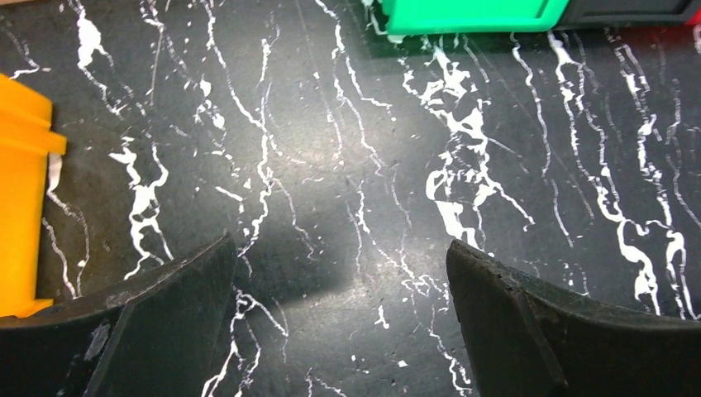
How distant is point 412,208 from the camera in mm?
245

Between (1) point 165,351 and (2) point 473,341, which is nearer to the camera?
(1) point 165,351

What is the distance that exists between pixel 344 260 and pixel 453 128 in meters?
0.12

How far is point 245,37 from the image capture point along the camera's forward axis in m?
0.22

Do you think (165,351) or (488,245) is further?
(488,245)

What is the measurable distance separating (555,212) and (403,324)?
0.14 m

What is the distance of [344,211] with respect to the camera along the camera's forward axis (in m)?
0.23

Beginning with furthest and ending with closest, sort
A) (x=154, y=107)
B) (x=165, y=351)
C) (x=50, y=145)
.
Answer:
(x=154, y=107) → (x=50, y=145) → (x=165, y=351)

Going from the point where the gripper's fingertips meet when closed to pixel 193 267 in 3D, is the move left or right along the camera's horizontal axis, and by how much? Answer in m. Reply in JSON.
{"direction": "left", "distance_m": 0.043}

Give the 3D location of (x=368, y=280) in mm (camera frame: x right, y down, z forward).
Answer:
(16, 52, 237)

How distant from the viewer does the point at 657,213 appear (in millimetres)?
293

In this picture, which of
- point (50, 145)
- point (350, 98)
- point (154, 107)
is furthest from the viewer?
point (350, 98)

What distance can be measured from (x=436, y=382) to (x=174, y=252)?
0.19 metres

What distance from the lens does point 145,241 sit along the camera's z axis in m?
0.21

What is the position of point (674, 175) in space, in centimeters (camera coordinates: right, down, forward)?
(27.9, -2.2, 29.8)

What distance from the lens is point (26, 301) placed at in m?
0.18

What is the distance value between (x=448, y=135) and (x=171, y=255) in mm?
198

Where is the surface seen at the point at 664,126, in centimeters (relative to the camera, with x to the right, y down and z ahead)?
(27.0, -6.4, 29.8)

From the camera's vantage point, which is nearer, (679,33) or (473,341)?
(473,341)

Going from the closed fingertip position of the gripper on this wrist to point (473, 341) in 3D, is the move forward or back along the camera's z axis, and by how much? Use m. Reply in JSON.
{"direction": "back", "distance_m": 0.032}

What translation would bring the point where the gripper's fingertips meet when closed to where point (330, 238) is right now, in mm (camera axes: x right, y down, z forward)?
(-7, 6, 83)

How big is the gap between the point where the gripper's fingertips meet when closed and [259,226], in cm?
8.8

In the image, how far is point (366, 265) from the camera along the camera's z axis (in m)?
0.24

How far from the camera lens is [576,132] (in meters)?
0.28

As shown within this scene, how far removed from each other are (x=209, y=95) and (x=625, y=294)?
0.34 metres

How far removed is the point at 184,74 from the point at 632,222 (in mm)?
352

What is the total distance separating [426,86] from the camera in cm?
25.1
